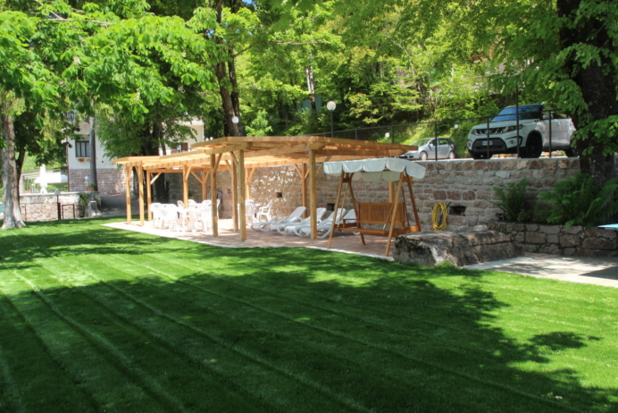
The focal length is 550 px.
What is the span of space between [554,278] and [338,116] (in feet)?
92.0

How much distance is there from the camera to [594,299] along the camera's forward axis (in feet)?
22.0

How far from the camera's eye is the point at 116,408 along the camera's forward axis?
368 centimetres

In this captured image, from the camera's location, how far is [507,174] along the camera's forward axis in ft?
41.9

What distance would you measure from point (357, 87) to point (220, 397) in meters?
31.9

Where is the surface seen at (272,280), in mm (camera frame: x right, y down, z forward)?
(-542, 1103, 8177)

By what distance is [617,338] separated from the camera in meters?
5.09

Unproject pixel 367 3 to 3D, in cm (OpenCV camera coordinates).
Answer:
(144, -500, 1364)

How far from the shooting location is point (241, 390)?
3941 millimetres

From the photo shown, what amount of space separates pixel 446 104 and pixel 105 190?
29.8 m

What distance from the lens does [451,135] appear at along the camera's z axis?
1561cm

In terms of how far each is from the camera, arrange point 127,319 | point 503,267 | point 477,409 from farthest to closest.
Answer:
point 503,267
point 127,319
point 477,409

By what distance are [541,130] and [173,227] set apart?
435 inches

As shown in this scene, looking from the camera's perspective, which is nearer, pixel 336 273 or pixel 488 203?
pixel 336 273

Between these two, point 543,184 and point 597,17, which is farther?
point 543,184

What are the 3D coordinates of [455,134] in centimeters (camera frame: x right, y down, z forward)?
(411, -201, 1546)

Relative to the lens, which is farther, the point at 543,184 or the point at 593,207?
the point at 543,184

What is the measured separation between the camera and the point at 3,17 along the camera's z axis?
28.3 feet

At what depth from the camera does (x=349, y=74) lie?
1305 inches

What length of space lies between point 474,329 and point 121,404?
3.38 metres

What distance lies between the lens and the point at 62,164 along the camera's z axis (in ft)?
205

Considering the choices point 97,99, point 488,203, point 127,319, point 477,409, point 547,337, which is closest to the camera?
point 477,409

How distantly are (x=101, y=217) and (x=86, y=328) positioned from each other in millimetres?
22358
